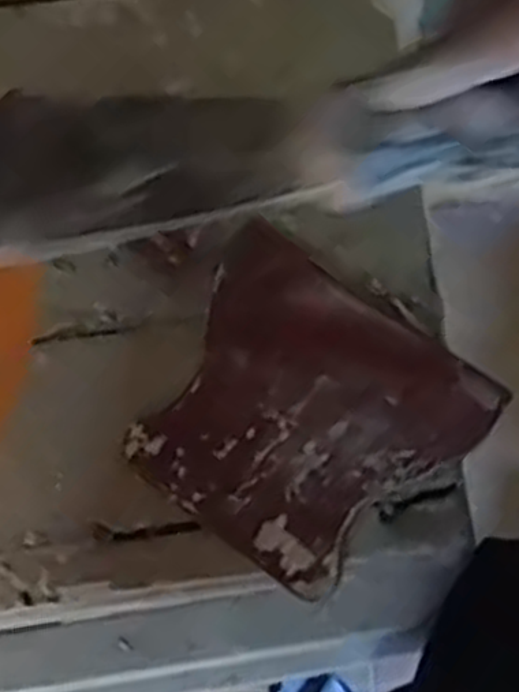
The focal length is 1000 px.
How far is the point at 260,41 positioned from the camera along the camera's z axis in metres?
0.401

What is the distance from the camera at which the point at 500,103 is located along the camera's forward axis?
0.203 m

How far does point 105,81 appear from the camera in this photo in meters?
0.407

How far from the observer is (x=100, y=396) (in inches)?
15.14

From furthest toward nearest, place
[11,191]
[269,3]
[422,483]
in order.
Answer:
[269,3]
[422,483]
[11,191]

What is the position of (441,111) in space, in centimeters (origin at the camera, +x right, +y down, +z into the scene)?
(3.9, -5.0, 20.6)

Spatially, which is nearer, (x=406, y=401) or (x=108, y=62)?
(x=406, y=401)

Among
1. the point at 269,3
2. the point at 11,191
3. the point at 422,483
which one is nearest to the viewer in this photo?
the point at 11,191

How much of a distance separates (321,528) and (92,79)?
202 millimetres

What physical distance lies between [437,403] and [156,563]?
4.61 inches

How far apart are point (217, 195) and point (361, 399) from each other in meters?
0.178

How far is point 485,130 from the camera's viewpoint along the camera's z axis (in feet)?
0.674

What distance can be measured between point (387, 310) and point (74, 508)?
0.448 ft

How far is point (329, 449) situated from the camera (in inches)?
14.61

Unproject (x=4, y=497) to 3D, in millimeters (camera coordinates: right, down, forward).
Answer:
(-92, 54, 380)

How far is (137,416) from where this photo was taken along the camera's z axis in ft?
1.246

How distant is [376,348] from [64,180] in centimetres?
18.5

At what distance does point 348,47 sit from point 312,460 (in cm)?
16.6

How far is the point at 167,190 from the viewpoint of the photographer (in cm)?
21.2

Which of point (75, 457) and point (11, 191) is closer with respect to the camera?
point (11, 191)

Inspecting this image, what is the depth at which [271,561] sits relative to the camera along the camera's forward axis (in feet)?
1.192

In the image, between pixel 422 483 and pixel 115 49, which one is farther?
pixel 115 49

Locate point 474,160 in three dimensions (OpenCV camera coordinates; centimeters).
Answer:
(4.6, -4.0, 20.8)
